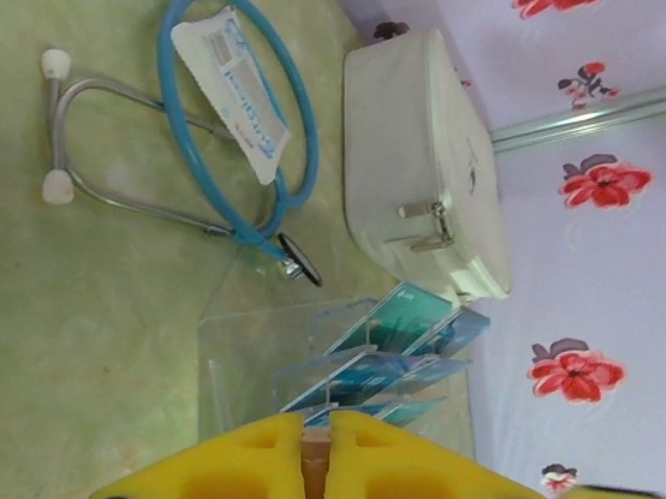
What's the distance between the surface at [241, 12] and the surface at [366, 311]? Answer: Around 25 centimeters.
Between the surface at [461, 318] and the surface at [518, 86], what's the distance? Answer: Estimated: 53 centimeters.
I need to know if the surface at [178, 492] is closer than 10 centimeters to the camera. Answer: Yep
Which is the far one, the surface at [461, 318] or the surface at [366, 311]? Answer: The more distant is the surface at [461, 318].
